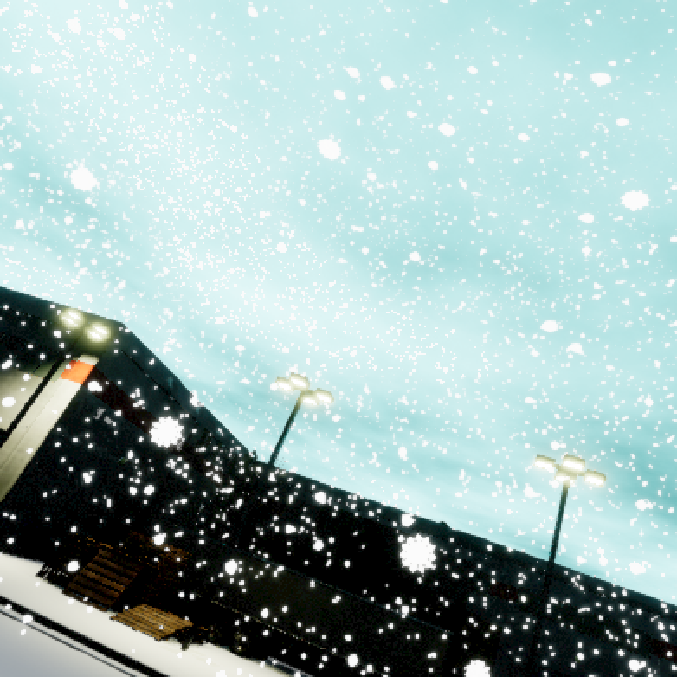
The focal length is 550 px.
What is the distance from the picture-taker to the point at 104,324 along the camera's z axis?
26288 millimetres

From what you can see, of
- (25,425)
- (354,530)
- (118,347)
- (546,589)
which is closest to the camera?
(546,589)

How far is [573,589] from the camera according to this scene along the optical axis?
125 feet

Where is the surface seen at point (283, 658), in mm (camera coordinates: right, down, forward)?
(-2632, 16423, 29295)

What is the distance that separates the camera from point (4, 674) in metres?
11.1

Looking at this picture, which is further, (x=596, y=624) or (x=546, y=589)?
(x=596, y=624)

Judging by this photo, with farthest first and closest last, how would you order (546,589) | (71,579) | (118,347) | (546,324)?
1. (118,347)
2. (71,579)
3. (546,589)
4. (546,324)

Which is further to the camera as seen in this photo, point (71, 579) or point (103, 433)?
point (103, 433)

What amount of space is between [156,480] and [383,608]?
16.4m

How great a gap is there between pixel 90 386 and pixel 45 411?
20.0 meters

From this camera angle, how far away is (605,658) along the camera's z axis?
118ft

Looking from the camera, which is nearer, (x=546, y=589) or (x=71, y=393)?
(x=546, y=589)

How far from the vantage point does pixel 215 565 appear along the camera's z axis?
94.1 feet

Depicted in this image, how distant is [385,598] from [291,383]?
49.7 feet

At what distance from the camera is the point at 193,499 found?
131 feet

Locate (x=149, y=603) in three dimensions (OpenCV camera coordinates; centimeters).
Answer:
(-692, 997, 2197)

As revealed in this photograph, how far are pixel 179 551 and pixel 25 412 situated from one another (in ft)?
29.5

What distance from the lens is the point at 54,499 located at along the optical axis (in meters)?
28.1

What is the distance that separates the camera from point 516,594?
127 feet

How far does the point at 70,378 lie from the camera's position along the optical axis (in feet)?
90.3

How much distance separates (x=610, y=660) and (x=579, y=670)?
220cm

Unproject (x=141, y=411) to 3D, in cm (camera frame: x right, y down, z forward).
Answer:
(-1071, 407, 3216)

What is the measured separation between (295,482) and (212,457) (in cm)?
810
